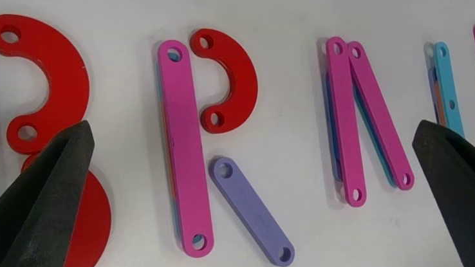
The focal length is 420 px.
Could you tell me how long the pink bar at column 188, row 177 is in the real world? In centimetres, please.
Answer: 13.0
How far should the jaws open to grab the pink bar at column 188, row 177? In centimetres, please.
Answer: 2.0
Checking: how far is the pink bar at column 188, row 177 from my camera right now? In centimetres, please.
Answer: 24.7
